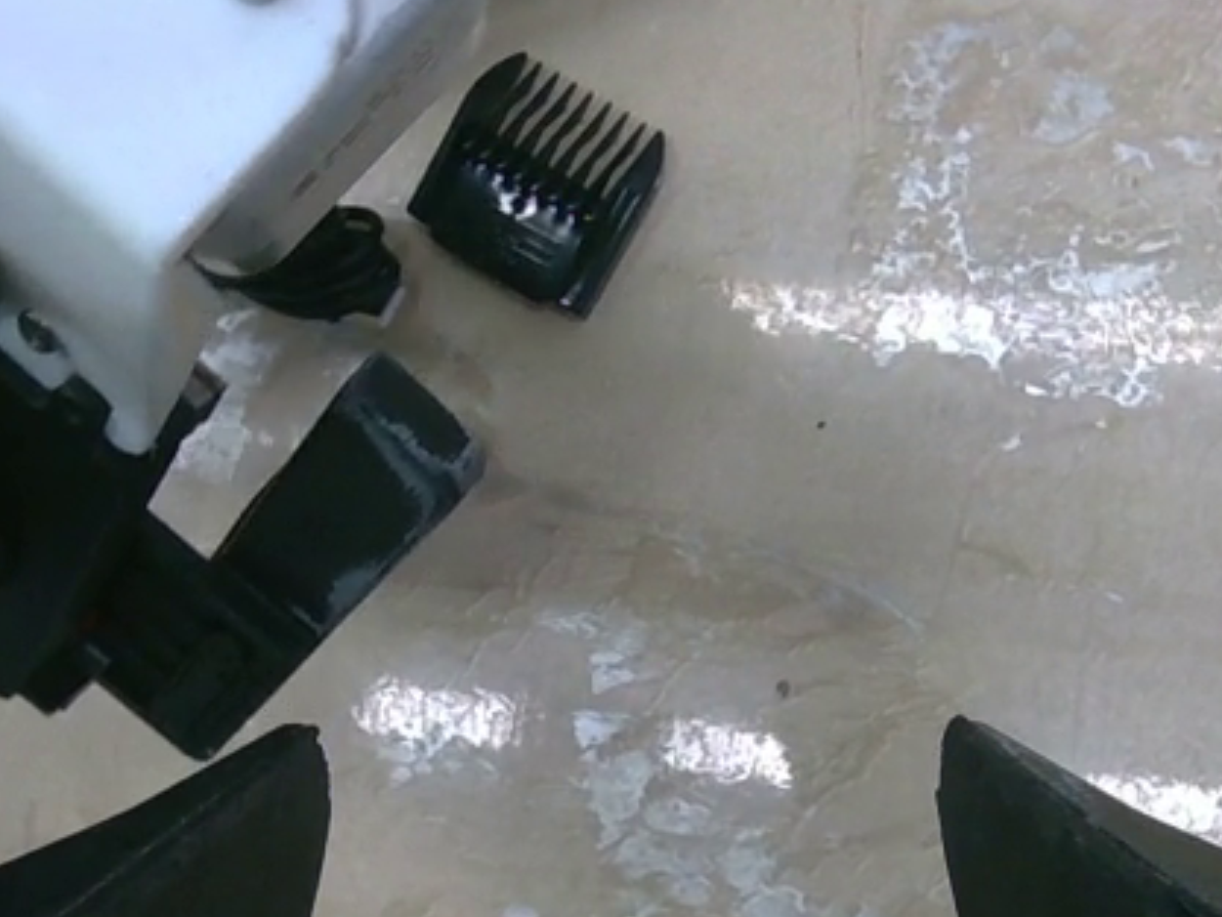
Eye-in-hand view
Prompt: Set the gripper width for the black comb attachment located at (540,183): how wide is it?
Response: 4.9 cm

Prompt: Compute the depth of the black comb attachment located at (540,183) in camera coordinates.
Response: 26.5 cm

